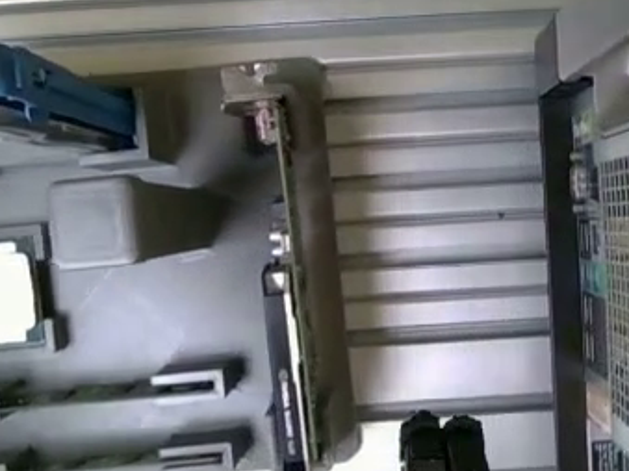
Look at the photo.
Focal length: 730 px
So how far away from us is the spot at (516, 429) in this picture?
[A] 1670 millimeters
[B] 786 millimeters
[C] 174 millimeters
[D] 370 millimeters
D
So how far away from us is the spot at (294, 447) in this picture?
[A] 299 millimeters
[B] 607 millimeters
A
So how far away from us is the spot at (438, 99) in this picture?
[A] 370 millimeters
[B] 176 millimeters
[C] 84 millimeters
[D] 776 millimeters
A
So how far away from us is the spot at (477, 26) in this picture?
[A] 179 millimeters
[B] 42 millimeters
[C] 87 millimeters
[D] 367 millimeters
D
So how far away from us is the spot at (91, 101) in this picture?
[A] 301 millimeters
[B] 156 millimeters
A
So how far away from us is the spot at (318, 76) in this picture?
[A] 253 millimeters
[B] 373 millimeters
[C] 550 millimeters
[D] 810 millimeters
B
